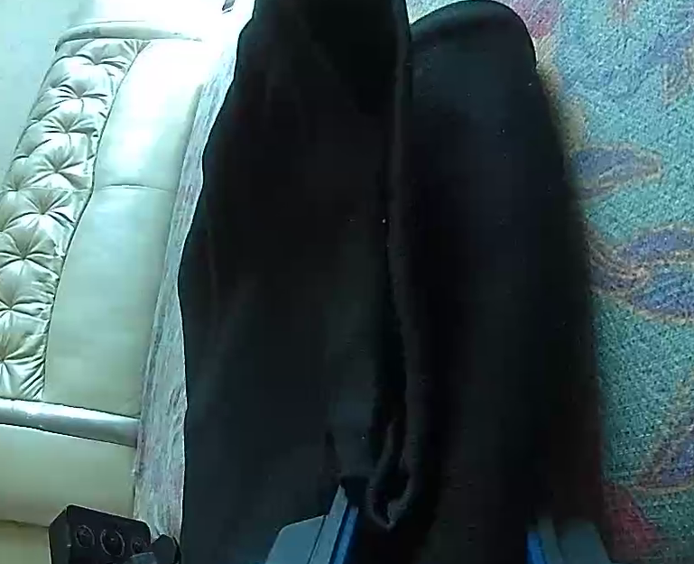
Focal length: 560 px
### Which is nearer in depth, the spot at pixel (59, 57) or the spot at pixel (627, 468)? Reply in plain English.
Looks like the spot at pixel (627, 468).

### Which is nearer in depth, the spot at pixel (461, 521) or the spot at pixel (553, 175)? Reply in plain English.
Looks like the spot at pixel (461, 521).

### What's the as-the-crow-flies distance from the spot at pixel (678, 171) to the spot at pixel (553, 175) in inches? A rough figure will do. Reply in plain English.
Roughly 1 in.

### In this picture, how far from the camera is the spot at pixel (644, 330) in inches? A rough figure will do. Reply in plain English.
Close to 4 in.

### How far away does the spot at pixel (678, 171) sit from the point where this was shot in inches? A rough figure will do. Reply in plain English.
The depth is 4 in.

### Distance from camera to the spot at pixel (430, 183): does it exceed 10 in? Write 1 for yes and 0 for no.
0

### Tell me how far it is between the spot at pixel (430, 183) and the spot at pixel (461, 521). Answer in inches. A rough figure will do. Reply in plain English.
Approximately 3 in.

